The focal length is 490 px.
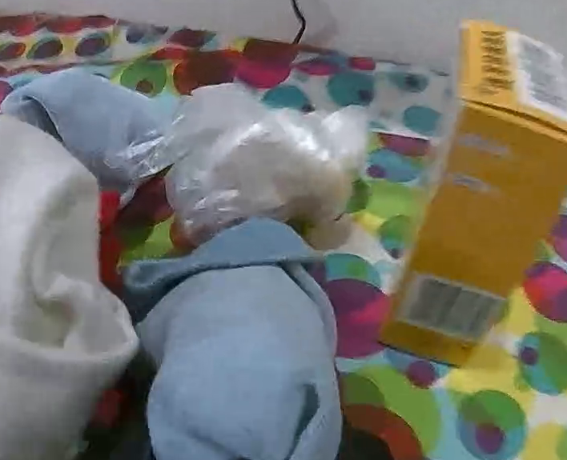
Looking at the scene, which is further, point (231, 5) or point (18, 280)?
point (231, 5)

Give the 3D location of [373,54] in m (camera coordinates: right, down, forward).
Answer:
(0.055, -0.105, 0.279)

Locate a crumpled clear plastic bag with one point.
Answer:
(261, 173)

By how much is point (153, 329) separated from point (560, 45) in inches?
10.57

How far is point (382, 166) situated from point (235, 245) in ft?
0.342

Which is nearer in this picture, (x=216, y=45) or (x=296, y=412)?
(x=296, y=412)

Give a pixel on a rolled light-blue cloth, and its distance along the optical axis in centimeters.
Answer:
(239, 364), 8.5 centimeters

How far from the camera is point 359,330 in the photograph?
0.152 metres

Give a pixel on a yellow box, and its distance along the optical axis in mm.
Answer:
[487, 195], 99 mm

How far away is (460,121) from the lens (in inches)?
3.55

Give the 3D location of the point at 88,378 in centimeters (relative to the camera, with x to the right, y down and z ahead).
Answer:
(-3.8, 2.9, 8.9)

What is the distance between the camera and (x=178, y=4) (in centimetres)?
28.0

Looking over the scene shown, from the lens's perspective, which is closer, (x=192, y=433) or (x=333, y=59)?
(x=192, y=433)

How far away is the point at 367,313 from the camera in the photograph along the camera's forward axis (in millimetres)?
157

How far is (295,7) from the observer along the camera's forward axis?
10.52 inches

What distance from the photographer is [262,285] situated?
0.110 meters

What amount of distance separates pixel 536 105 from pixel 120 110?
12.3cm

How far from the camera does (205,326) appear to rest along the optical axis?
3.75 inches

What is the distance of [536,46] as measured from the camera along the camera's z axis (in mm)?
112

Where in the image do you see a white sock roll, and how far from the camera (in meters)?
(6, 315), 0.078 meters

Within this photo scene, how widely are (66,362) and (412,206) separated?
148mm
